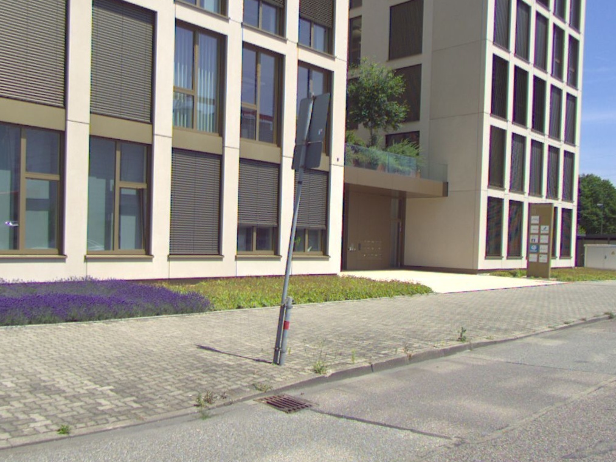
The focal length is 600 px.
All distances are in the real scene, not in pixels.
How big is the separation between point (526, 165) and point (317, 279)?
866 inches

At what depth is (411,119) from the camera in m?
35.2

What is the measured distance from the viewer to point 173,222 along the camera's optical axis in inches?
668

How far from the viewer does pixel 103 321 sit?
33.6 ft

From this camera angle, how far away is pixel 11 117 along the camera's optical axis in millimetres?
13060

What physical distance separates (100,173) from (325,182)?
934 centimetres

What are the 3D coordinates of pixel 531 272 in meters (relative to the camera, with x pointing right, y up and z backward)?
(10.61, -1.96, -31.93)

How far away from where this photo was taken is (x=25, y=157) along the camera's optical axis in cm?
1379

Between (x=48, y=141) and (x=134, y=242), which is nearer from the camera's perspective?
(x=48, y=141)

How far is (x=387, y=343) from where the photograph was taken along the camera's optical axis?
978 cm

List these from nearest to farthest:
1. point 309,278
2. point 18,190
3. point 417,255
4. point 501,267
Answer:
point 18,190 → point 309,278 → point 501,267 → point 417,255

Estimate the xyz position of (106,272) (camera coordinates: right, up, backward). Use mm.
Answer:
(-5182, -1012, -15004)

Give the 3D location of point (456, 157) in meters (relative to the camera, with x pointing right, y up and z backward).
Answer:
(7.44, 3.62, -33.26)

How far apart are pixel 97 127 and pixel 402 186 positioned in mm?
17829

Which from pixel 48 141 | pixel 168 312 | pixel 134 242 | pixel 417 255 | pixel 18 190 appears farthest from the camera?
pixel 417 255

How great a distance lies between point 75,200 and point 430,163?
23.5 metres

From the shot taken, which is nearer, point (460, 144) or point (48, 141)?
point (48, 141)

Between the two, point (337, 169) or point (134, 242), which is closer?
point (134, 242)

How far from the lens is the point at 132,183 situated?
52.0 feet

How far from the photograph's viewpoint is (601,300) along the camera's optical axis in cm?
2016

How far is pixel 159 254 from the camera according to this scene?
16382 mm

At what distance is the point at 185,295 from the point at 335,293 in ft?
16.9

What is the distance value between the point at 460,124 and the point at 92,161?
22546 mm
